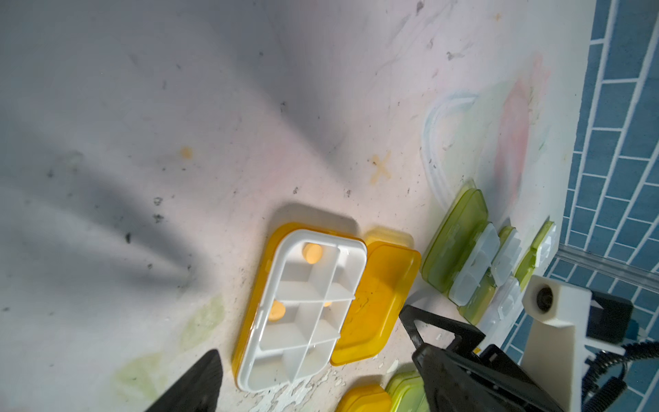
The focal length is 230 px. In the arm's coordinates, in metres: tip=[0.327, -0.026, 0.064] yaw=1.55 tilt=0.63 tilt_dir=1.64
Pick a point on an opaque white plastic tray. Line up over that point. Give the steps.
Opaque white plastic tray: at (289, 349)
Spot straight below the gripper: (277, 292)
Offset right in the image: about 0.006 m
Offset up in the image: about -0.048 m
Image right, in the arm's axes = (cos(yaw), sin(yaw)) = (cos(1.55), sin(1.55)) = (0.021, 1.000)
Image up, in the arm's axes = (-sin(yaw), cos(yaw)) = (-1.000, 0.021)
Move = offset right * image right + offset up * image up = 0.006 * (0.021, 1.000) + (-0.048) * (-1.000, 0.021) = (0.048, 0.005) m
Goal = tip + move = (0.327, -0.026) + (0.048, 0.005) = (0.375, -0.021) m
Length of the move = sqrt(0.048^2 + 0.005^2) = 0.048 m
Lined up before moving (within 0.02 m)? 0.048 >= 0.02, so no
